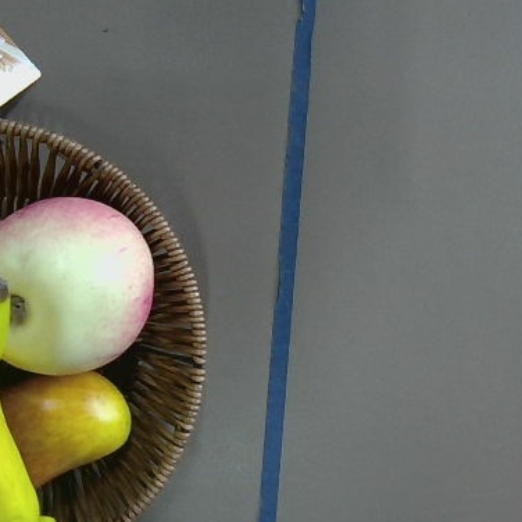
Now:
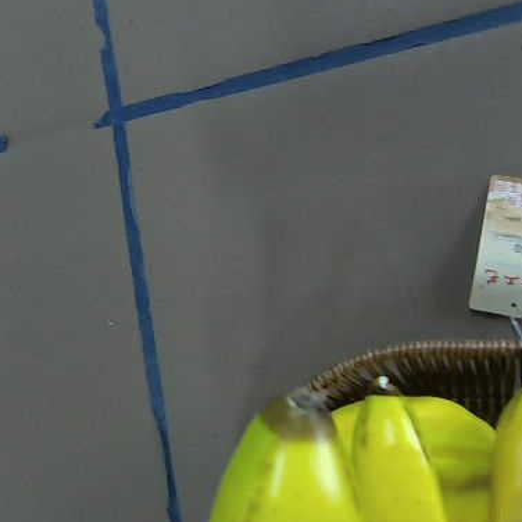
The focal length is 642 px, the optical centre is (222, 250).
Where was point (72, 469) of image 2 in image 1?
out of view
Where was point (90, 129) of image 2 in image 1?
out of view
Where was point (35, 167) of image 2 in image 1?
out of view
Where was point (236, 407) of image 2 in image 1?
out of view
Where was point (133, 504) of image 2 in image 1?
out of view
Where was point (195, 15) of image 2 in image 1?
out of view
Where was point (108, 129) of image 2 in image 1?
out of view
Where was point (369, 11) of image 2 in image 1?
out of view
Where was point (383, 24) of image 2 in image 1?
out of view
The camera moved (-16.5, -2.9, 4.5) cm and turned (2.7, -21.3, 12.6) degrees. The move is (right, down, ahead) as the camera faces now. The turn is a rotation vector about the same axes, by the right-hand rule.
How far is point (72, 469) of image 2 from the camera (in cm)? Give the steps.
Same point in image 1: out of view, so can't triangulate
Depth ≈ 43.8 cm
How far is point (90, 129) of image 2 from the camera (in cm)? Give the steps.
Same point in image 1: out of view, so can't triangulate
Depth ≈ 42.7 cm
